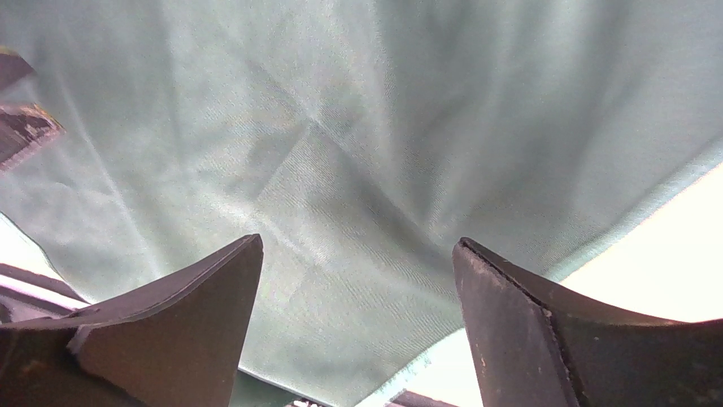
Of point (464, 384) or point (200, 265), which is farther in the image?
point (464, 384)

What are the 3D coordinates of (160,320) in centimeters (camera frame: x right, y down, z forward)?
(-4.1, 2.5, 7.5)

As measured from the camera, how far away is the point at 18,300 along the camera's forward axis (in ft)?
1.06

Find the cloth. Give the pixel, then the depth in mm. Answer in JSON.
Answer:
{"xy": [356, 144], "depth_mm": 166}

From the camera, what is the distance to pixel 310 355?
22.7cm

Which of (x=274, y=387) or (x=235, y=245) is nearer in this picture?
(x=235, y=245)

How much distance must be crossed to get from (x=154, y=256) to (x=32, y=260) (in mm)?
138

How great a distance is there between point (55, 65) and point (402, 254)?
0.735 feet

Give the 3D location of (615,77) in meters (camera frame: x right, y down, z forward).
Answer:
(0.091, -0.044, 0.126)

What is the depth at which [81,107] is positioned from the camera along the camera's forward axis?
213 millimetres

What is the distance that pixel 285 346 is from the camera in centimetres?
23.1

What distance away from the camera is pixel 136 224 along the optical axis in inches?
9.27

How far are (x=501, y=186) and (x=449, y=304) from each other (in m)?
0.07

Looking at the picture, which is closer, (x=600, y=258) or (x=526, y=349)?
(x=526, y=349)

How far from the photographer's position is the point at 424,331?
0.631ft

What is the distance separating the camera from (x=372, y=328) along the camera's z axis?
203 millimetres

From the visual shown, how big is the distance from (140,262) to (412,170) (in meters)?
0.20

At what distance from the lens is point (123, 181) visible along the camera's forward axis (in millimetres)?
225
